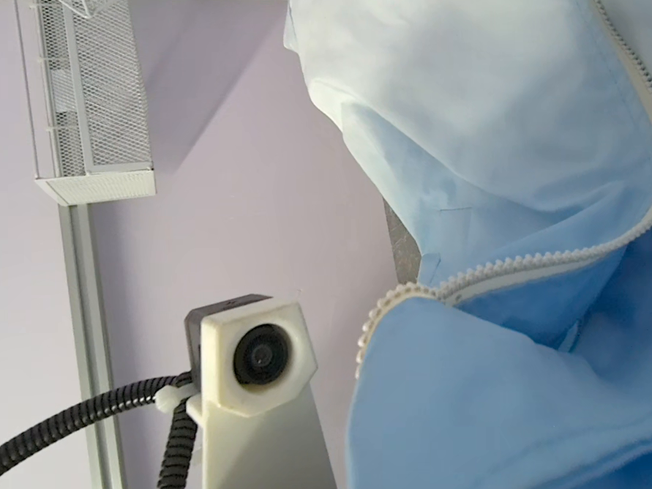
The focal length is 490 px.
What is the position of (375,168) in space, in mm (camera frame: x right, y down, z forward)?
(40, -56, 376)

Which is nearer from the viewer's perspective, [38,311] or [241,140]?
[38,311]

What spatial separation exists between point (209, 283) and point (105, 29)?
0.316 meters

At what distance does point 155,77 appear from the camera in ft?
2.342

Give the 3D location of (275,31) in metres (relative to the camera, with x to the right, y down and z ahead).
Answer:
(-0.073, -0.307, 0.754)

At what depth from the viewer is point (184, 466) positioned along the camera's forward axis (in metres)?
0.204

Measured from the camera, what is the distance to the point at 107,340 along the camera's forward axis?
0.675 meters

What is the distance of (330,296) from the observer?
0.743 m

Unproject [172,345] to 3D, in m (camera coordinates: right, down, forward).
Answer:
(-0.190, 0.118, 0.694)

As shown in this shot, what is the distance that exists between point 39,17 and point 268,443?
65.5cm

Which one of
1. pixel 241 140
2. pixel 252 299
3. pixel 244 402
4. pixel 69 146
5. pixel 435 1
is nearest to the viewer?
pixel 244 402

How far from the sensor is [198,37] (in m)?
0.730

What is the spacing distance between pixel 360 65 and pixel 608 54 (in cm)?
18.3

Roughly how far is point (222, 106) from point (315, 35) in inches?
14.25

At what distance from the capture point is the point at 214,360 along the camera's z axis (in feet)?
0.567

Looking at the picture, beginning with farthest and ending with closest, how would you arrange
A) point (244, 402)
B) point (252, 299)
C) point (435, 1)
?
1. point (435, 1)
2. point (252, 299)
3. point (244, 402)

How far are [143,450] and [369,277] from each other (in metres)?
0.349

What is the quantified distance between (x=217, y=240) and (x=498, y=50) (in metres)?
0.532

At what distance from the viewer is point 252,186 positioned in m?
0.731

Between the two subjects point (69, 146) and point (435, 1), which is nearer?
point (435, 1)

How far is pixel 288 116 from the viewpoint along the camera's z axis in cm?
75.1

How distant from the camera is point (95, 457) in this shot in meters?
0.647

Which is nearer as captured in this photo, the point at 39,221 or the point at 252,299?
the point at 252,299
